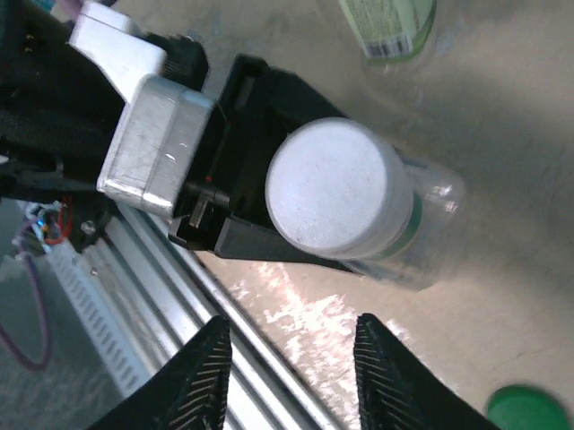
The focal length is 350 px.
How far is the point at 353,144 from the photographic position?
94 millimetres

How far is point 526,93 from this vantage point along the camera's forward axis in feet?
0.730

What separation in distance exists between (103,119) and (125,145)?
9.4cm

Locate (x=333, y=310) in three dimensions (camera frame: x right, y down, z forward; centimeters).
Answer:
(3.4, 7.1, 25.7)

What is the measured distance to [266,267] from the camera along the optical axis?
28.7 centimetres

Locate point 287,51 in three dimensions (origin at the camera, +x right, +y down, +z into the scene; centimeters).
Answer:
(0.0, -14.4, 31.2)

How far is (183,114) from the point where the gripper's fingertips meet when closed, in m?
0.072

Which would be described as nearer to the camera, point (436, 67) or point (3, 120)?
point (3, 120)

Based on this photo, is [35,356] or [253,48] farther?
[35,356]

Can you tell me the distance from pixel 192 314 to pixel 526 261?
260 mm

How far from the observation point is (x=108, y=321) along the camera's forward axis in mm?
360

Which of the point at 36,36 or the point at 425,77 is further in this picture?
the point at 425,77

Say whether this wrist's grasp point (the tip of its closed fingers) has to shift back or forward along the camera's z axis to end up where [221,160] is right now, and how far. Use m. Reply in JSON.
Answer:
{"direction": "forward", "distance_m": 0.072}

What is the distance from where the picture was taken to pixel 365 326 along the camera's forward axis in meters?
0.084

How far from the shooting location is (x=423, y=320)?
22.9 cm

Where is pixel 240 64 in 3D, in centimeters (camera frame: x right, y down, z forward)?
(-2.3, -7.3, 17.2)

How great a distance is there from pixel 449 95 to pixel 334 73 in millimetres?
92

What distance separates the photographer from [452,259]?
8.95 inches

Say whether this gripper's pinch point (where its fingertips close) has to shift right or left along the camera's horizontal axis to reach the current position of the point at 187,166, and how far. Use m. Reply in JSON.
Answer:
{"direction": "left", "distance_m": 0.032}

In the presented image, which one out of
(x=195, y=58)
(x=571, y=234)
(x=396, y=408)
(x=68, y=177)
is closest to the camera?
(x=396, y=408)

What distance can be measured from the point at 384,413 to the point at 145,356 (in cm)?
31.1

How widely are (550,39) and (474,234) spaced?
132 mm

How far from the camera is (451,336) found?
8.67 inches

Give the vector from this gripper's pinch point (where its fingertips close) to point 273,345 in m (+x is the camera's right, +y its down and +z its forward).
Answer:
(-0.012, 0.071, 0.178)

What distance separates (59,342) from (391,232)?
43.0 centimetres

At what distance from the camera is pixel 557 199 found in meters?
0.207

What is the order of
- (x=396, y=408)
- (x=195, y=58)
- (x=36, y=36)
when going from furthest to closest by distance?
(x=36, y=36) → (x=195, y=58) → (x=396, y=408)
